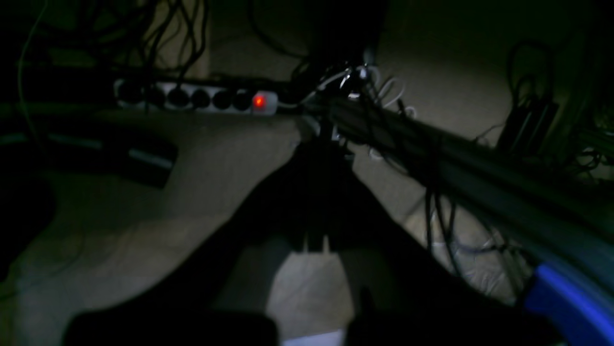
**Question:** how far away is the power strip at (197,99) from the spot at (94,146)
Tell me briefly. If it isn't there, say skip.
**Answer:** Around 25.1 centimeters.

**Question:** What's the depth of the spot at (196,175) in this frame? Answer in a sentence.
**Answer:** That's 67.7 centimeters.

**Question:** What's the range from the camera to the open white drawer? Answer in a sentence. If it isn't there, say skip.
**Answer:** skip

